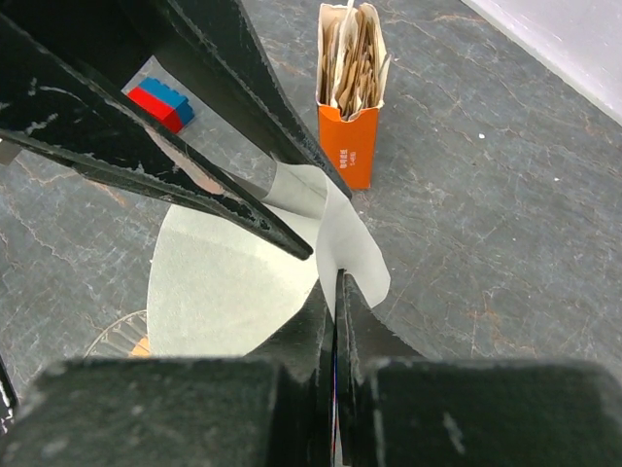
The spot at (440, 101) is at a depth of fifty-two centimetres.
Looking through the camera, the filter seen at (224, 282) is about sixteen centimetres away.
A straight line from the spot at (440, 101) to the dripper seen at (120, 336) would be forty-five centimetres long.
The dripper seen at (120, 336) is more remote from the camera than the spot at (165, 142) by thirty-three centimetres.
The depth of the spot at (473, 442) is three centimetres.
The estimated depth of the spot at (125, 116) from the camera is nine centimetres.
